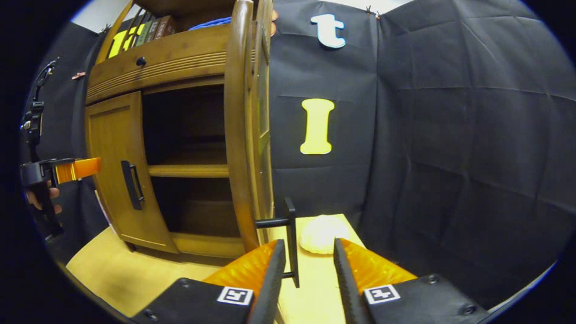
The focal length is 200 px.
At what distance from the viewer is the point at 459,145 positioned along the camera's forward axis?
47.8 cm

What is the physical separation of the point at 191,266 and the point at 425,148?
1.01 m

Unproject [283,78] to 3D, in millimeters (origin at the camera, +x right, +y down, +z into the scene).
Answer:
(-29, -446, 842)

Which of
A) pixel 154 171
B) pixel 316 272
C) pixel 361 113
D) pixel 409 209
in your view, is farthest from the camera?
pixel 361 113

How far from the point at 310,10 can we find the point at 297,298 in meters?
1.44

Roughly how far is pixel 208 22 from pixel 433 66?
33.08 inches

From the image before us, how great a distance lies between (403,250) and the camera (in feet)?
2.51

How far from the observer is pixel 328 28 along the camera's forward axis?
78.9 centimetres

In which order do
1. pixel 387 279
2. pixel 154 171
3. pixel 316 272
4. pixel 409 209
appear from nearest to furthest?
1. pixel 387 279
2. pixel 154 171
3. pixel 316 272
4. pixel 409 209

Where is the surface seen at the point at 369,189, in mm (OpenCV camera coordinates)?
(478, 187, 1059)

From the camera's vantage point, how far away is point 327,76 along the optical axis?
34.10 inches

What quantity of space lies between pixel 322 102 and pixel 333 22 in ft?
1.84

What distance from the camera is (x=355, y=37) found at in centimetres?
82.7

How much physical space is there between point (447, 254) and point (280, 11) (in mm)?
1563

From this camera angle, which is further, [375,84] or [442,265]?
[375,84]

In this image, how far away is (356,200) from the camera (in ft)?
3.62

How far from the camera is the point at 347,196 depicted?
3.576ft

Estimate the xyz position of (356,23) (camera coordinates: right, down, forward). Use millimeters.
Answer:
(382, -931, 810)

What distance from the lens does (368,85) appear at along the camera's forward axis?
2.972ft

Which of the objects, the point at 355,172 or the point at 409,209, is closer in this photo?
the point at 409,209

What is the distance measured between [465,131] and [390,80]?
512mm

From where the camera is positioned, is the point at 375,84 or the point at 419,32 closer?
the point at 419,32

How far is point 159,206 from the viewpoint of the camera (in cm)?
46.4
